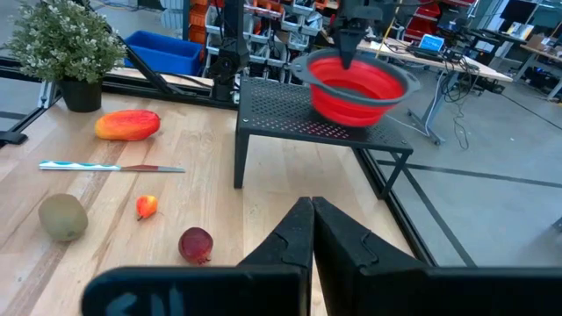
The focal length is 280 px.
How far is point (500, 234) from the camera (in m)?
1.954
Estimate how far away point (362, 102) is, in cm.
46.5
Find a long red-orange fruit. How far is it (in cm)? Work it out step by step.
Location: (129, 124)
Endpoints: (127, 110), (127, 140)
Size in pixels = 140 - 110 = 30 px
Actual size ~ 6.0 cm
Depth = focal length * actual size / size in pixels = 280 * 6.0 / 30 = 56.0 cm
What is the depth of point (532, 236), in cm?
201.4
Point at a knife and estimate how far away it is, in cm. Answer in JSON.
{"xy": [47, 165], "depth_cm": 46.9}
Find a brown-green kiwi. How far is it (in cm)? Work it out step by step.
Location: (63, 218)
Endpoints: (63, 194), (63, 240)
Size in pixels = 240 - 194 = 46 px
Actual size ~ 6.1 cm
Depth = focal length * actual size / size in pixels = 280 * 6.1 / 46 = 37.1 cm
